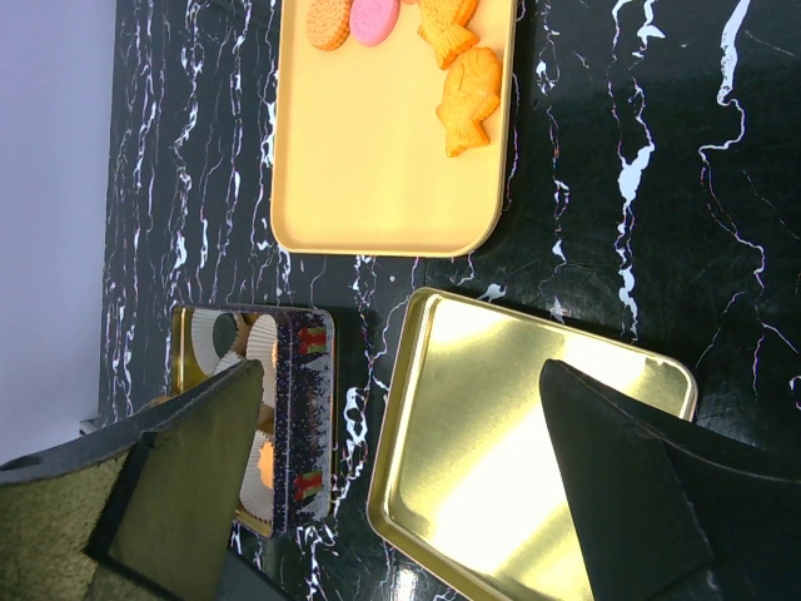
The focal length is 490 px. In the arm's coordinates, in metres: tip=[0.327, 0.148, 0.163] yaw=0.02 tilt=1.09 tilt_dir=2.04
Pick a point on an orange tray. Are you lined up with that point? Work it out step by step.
Orange tray: pixel (366, 180)
Going straight down, the gripper lands at: (581, 352)
Offset right in the picture ~ -0.155 m
Offset up in the picture ~ 0.125 m
Picture right, in the arm's axes = (cos(yaw), sin(yaw)) = (cos(0.02), sin(0.02)) = (1.000, 0.020)
Picture up, in the arm's axes = (-sin(yaw), cos(yaw)) = (-0.020, 1.000)
Move = offset right * picture right + offset up * picture up = -0.155 * (1.000, 0.020) + 0.125 * (-0.020, 1.000) = (-0.158, 0.122) m
Goal = tip + move = (0.327, 0.148) + (-0.158, 0.122) = (0.169, 0.270) m
Length of the move = sqrt((-0.158)**2 + 0.122**2) = 0.200 m
Lined up (within 0.02 m)? 0.200 >= 0.02, so no
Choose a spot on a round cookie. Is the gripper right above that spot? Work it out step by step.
Round cookie: pixel (327, 18)
Going straight down, the gripper lands at: (581, 352)
Offset right in the picture ~ -0.180 m
Offset up in the picture ~ 0.256 m
Picture right, in the arm's axes = (cos(yaw), sin(yaw)) = (cos(0.02), sin(0.02)) = (1.000, 0.020)
Picture up, in the arm's axes = (-sin(yaw), cos(yaw)) = (-0.020, 1.000)
Move = offset right * picture right + offset up * picture up = -0.180 * (1.000, 0.020) + 0.256 * (-0.020, 1.000) = (-0.185, 0.252) m
Goal = tip + move = (0.327, 0.148) + (-0.185, 0.252) = (0.142, 0.400) m
Length of the move = sqrt((-0.185)**2 + 0.252**2) = 0.313 m
Lined up (within 0.02 m)? 0.313 >= 0.02, so no
